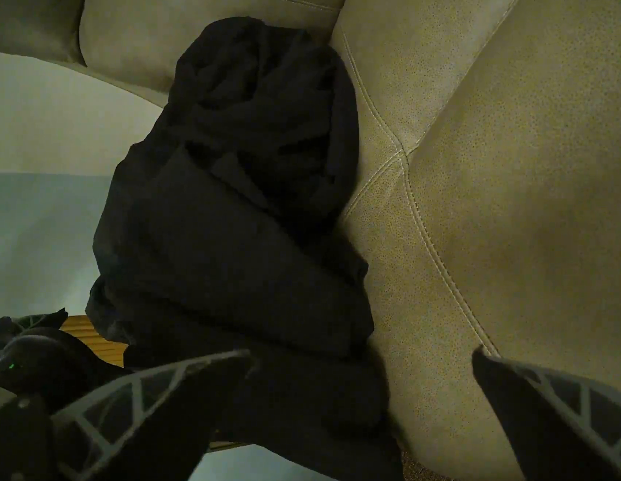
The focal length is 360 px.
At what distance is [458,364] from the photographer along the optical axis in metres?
0.223

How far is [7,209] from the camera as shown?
1204 millimetres

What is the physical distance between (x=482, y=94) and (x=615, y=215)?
0.108 meters

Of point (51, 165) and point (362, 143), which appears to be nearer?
point (362, 143)

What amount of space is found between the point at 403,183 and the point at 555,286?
0.146 meters

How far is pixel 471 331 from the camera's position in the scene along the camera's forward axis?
21.3 centimetres

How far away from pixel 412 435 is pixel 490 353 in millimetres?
126

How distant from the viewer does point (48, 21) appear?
491 mm

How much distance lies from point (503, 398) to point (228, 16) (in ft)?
1.696

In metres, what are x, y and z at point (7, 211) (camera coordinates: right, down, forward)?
(-1.093, -0.112, 1.203)

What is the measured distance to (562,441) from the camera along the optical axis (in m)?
0.062

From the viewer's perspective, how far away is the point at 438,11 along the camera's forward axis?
0.811 feet

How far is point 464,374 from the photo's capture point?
22.1 centimetres

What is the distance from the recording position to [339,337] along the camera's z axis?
0.285 m

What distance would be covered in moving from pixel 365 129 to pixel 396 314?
0.576 ft

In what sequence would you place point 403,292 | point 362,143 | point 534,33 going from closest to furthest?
1. point 534,33
2. point 403,292
3. point 362,143

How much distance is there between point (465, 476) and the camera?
257 mm

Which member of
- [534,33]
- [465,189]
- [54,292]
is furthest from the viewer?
[54,292]

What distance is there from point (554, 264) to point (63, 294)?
134.7 cm

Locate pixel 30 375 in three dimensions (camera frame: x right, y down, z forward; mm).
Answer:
(-171, 79, 198)

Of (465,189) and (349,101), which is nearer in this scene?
(465,189)

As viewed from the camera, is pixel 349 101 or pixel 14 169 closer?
pixel 349 101

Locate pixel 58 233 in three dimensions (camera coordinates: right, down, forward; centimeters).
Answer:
(-89.2, -3.3, 123.7)
